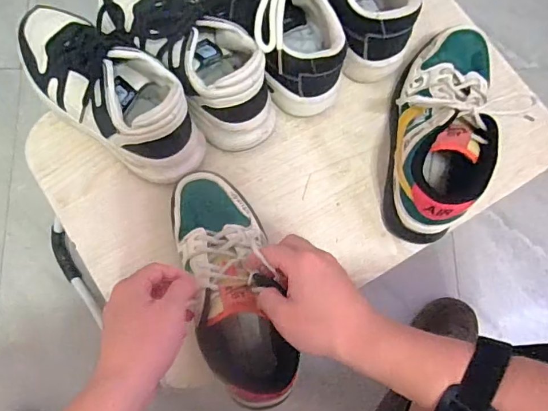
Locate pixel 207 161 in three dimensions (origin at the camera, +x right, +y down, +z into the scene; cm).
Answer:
(-8.5, -5.2, 57.1)

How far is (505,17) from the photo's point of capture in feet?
3.656

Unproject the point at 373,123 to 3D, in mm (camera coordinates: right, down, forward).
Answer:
(122, -100, 619)

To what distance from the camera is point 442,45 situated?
0.615 m

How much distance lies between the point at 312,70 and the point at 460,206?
0.716 ft

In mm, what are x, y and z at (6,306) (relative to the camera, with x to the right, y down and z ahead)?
(-474, 177, 736)

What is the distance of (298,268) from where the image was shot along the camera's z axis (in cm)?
39.2

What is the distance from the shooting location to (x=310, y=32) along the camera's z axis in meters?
0.616

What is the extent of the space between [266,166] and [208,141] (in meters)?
0.080

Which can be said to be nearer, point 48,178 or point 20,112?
point 48,178

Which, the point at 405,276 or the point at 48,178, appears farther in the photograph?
the point at 405,276

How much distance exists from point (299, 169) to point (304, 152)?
0.080 feet

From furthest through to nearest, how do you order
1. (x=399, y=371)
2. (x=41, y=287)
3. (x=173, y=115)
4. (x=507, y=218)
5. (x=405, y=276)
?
(x=507, y=218) > (x=405, y=276) > (x=41, y=287) > (x=173, y=115) > (x=399, y=371)

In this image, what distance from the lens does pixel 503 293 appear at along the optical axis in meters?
0.862

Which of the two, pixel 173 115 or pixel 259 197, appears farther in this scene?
pixel 259 197

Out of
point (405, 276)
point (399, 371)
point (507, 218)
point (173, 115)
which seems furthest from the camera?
point (507, 218)

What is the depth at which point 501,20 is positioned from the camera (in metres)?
1.116

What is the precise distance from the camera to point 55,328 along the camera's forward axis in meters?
0.733

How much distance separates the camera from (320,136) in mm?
618

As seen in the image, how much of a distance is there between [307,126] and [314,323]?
1.047 ft

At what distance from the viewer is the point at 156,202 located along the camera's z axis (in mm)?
565

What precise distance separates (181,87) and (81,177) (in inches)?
6.99

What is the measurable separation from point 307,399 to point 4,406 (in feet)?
1.705
